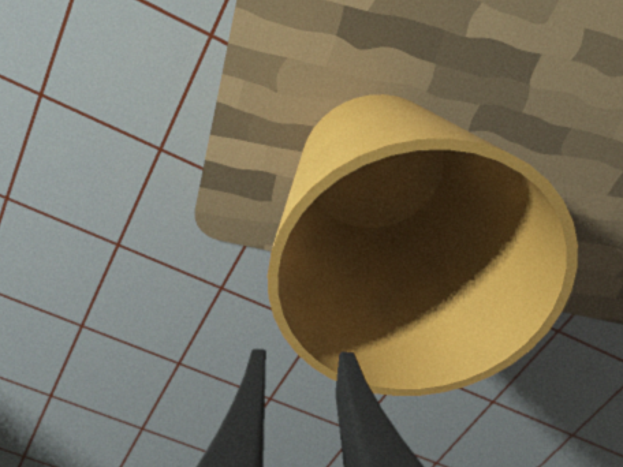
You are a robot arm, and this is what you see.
- I'm trying to figure out if point (94,27) or point (601,350) is closer to the camera. Which? Answer in a sentence.
- It's point (94,27).
- What is the depth value of point (73,437)? (in cm) Roughly is fine. Tell me briefly.
- Roughly 32 cm.
- Of point (514,451) and the cup located at (417,250), which lies nearer to the camera? Tell me briefly.
- The cup located at (417,250), I think.
- Give me the range from the camera to point (616,116). (in cm) Roughly is fine. Answer in a sentence.
- It's about 24 cm away.
- Depth of point (362,56) from the viewer? (in cm) Roughly is fine. Answer in a sentence.
- It's 23 cm away.
